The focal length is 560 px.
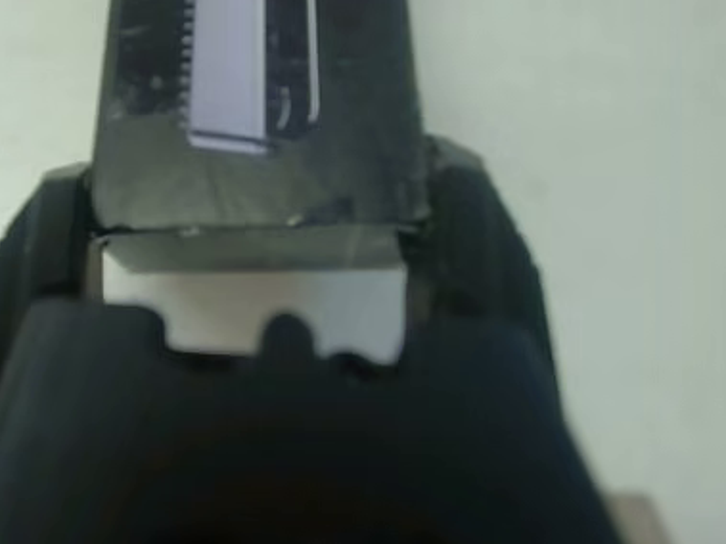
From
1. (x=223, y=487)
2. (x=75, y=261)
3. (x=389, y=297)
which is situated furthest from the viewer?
(x=389, y=297)

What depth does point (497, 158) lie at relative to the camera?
16.4 cm

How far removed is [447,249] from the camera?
0.08 m

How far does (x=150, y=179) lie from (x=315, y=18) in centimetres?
4.0

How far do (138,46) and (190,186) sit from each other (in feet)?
0.09

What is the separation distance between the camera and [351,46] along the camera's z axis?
0.304 ft

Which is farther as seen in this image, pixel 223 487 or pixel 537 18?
pixel 537 18

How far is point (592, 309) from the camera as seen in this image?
15.8 cm

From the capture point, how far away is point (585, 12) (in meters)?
0.18

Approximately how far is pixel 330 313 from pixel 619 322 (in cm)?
7.2

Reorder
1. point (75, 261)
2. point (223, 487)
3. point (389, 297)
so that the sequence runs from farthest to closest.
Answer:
point (389, 297) > point (75, 261) > point (223, 487)

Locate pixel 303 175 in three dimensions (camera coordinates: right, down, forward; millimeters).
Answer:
(-9, -15, 86)

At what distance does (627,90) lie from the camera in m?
0.18

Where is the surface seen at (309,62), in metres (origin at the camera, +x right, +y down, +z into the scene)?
(-0.008, -0.035, 0.091)

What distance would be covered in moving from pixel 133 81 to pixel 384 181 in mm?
45

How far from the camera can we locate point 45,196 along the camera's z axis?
7.8 cm

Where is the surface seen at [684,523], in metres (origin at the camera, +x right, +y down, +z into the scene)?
(0.070, 0.055, 0.149)

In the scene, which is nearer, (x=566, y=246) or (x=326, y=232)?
(x=326, y=232)

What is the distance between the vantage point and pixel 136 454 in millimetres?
45

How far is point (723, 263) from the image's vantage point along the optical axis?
6.64 inches

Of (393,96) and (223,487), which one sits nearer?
(223,487)

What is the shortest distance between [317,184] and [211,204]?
0.054ft
